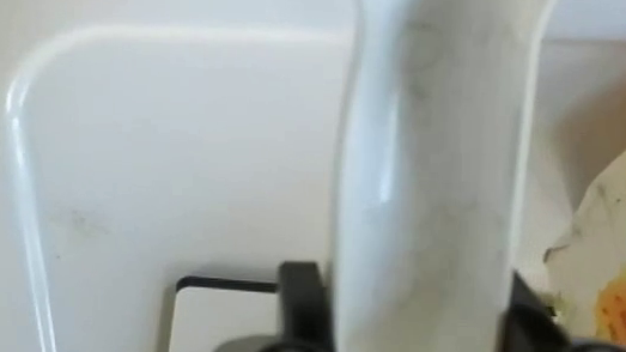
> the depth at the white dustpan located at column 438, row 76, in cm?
Somewhere near 16.1 cm.
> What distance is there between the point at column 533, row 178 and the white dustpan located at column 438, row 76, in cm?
Close to 16.9 cm.
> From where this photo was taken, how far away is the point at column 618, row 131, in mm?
Around 309 mm.
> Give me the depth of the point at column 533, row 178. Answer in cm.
Close to 31.9 cm.
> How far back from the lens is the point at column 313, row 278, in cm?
Its depth is about 15.5 cm.
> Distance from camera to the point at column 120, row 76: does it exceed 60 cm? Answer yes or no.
No
